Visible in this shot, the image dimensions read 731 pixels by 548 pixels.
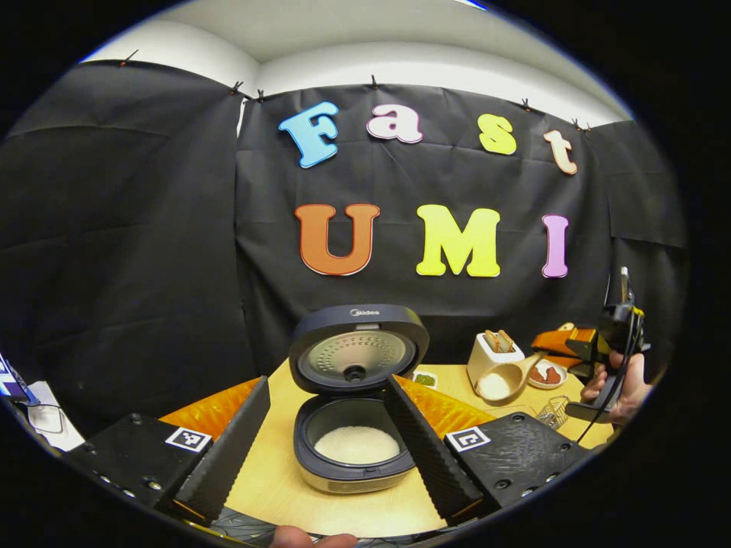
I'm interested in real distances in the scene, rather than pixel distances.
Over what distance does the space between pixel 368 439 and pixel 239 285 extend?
2.551 feet

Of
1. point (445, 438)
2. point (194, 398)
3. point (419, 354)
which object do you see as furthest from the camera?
point (194, 398)

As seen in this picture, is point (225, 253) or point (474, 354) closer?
point (474, 354)

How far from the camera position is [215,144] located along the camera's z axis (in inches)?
26.38

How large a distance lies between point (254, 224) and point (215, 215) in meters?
0.157

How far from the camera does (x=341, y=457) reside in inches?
12.47

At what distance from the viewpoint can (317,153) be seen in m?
0.818

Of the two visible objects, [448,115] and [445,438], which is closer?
[445,438]

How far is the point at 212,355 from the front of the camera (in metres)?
0.730

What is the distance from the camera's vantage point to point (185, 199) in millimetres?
610

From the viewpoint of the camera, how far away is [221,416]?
0.080m

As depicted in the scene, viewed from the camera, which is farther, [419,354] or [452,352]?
[452,352]

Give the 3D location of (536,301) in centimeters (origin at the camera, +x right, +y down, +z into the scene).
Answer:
(70.4, 12.4, 80.9)

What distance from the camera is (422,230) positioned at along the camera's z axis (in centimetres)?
85.4

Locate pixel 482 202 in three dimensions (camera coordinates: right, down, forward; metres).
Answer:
(0.453, -0.302, 0.817)

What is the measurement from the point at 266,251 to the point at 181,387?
0.680 meters

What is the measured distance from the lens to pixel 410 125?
77.7cm

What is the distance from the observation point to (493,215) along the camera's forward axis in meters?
0.820

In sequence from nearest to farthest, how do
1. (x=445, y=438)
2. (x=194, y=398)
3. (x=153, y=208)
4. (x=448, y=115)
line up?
(x=445, y=438) → (x=153, y=208) → (x=194, y=398) → (x=448, y=115)

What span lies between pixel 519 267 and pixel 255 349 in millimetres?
1150

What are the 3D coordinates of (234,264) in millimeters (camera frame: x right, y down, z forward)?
(-496, -42, 834)

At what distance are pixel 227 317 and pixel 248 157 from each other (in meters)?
0.735

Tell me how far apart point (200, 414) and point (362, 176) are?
905 mm
